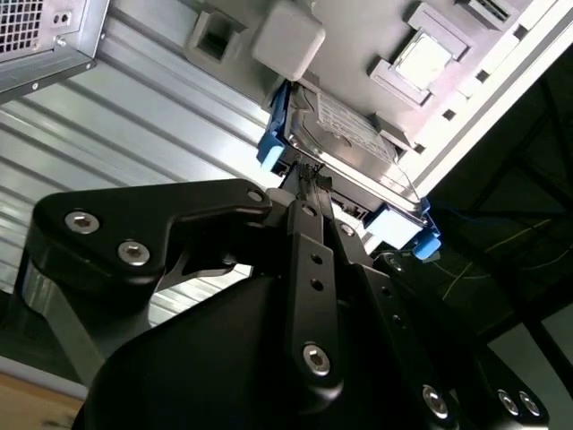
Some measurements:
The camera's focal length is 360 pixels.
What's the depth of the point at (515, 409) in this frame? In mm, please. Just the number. 79
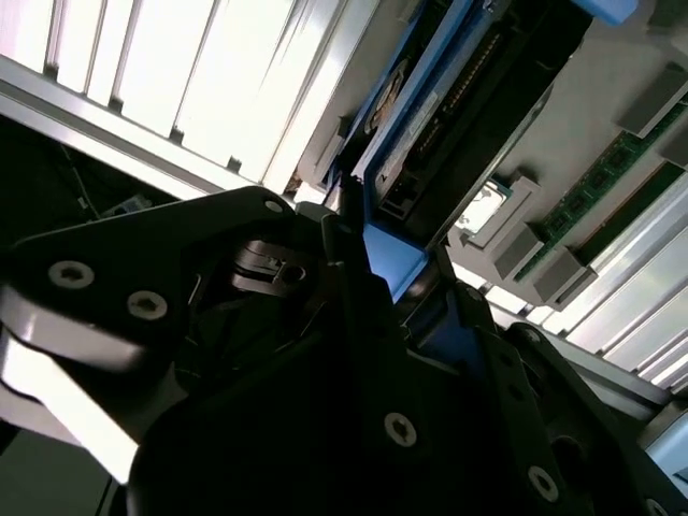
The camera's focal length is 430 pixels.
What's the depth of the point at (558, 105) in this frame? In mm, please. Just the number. 239
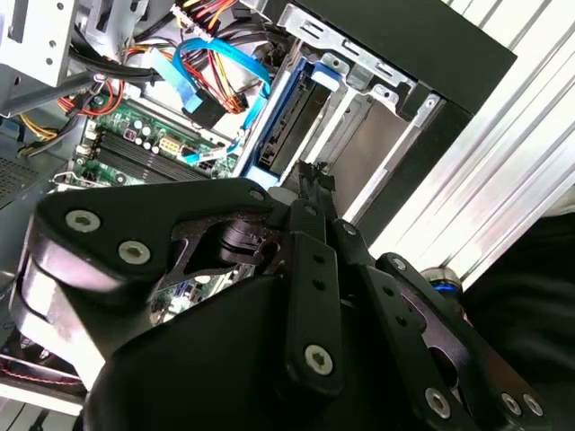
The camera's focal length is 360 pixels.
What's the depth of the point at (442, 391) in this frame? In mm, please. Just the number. 72
